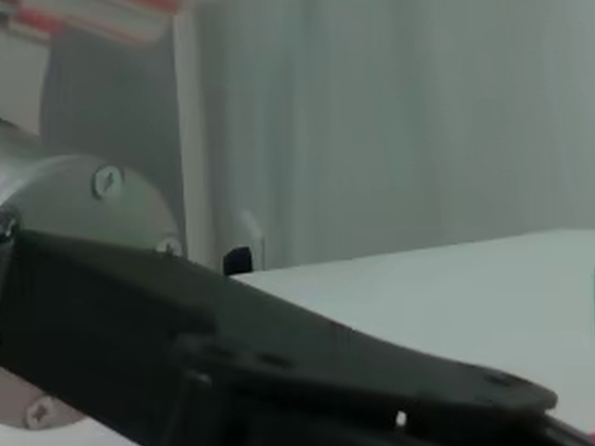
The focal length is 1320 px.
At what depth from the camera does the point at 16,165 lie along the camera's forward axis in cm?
26.1

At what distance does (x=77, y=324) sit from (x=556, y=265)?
1.755 feet

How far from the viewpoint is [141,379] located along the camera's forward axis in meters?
0.222

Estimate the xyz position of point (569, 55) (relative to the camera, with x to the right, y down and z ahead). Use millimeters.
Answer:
(167, -103, 801)

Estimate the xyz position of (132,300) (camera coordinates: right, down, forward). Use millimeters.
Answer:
(-28, 13, 225)

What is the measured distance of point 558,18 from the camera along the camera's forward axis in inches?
31.83

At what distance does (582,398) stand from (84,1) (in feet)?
1.330

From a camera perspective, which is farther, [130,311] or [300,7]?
[300,7]

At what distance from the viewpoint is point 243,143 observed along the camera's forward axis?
1.497 meters

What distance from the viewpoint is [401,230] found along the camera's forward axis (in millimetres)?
1096

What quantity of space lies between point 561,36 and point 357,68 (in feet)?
1.133

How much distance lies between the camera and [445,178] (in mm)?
999

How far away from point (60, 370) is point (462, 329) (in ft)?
1.515

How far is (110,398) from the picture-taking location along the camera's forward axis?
0.226 m

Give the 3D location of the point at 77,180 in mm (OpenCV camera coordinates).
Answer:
(-44, -9, 267)

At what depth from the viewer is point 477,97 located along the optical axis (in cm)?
92.8

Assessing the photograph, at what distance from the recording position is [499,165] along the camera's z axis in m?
0.910

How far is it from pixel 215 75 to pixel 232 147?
9.5cm
